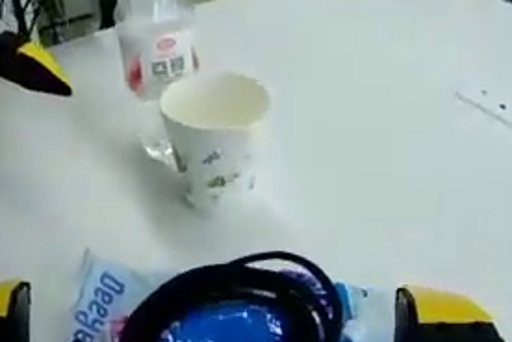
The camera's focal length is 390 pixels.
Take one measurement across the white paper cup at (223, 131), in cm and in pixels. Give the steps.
Physical size ≈ 8.7 cm
Edges: (202, 72), (245, 189)
Size in pixels = sqrt((245 - 202)^2 + (189 - 72)^2) = 125 px
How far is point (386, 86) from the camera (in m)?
0.411
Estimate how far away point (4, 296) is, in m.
0.090
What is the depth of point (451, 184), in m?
0.274
